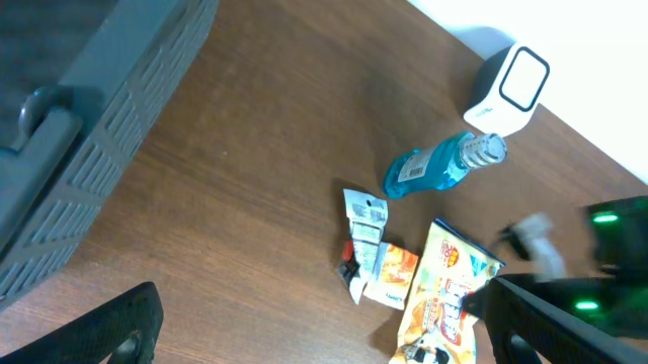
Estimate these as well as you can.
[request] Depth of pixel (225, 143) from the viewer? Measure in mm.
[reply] The depth is 397 millimetres.
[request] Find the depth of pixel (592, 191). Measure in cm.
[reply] The camera is 65.3 centimetres from pixel (592, 191).
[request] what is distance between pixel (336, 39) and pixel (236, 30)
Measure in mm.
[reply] ~143 millimetres
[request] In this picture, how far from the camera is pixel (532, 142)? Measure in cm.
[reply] Depth: 60.5 centimetres.
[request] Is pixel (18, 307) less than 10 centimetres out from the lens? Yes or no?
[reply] no
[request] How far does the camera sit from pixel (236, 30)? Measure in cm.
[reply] Around 42.3 centimetres.
